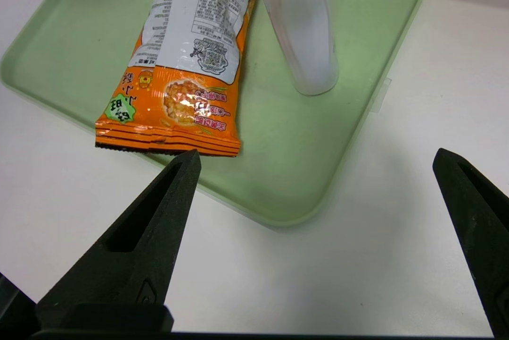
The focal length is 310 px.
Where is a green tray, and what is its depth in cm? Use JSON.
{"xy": [66, 58], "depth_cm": 31.9}
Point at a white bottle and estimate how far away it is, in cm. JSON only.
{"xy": [300, 20], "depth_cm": 16.5}
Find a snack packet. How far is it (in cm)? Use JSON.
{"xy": [168, 114], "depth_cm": 22.2}
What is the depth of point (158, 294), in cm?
8.0
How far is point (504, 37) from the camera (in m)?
0.228
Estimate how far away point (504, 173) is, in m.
0.200
